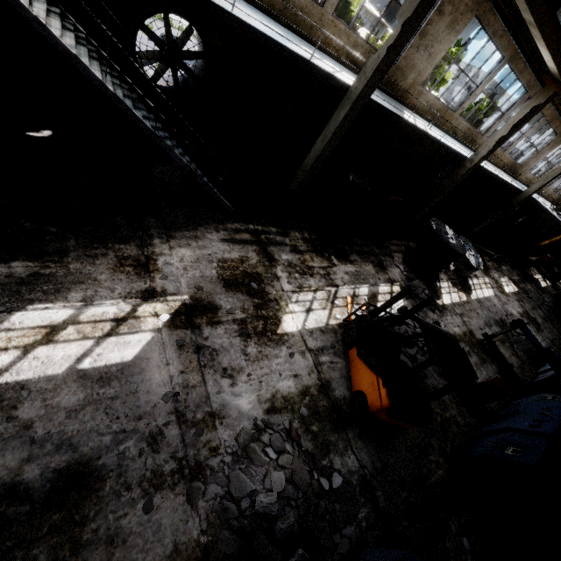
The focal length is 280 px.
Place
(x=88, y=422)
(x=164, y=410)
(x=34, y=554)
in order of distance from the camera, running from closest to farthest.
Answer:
(x=34, y=554) < (x=88, y=422) < (x=164, y=410)

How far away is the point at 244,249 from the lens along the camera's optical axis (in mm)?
7957

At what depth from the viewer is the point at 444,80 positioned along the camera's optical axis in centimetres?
3167

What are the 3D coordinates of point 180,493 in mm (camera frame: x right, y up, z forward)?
(-1475, -3123, 4121)

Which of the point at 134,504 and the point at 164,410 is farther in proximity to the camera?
the point at 164,410

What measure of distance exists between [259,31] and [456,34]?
952 centimetres

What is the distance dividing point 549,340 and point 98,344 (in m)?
22.1

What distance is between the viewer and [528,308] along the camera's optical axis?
59.0 ft

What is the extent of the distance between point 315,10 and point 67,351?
444 inches

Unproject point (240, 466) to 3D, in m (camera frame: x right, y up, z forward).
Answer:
(-0.66, -3.09, 4.65)

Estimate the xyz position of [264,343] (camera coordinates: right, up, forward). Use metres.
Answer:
(-0.37, -1.43, 6.40)

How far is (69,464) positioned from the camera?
3736 mm

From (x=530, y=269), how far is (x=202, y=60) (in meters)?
30.5

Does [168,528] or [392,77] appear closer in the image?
[168,528]

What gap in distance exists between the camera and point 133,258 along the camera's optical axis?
604 cm

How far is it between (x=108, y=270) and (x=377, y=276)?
29.0 ft

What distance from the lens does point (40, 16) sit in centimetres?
397

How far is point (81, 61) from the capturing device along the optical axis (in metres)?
4.31

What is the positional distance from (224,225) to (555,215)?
27169mm

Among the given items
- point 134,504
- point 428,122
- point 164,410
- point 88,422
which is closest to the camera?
point 134,504

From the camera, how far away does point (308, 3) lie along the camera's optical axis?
333 inches

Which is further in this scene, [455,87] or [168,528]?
[455,87]

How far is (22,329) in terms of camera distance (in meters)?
4.34
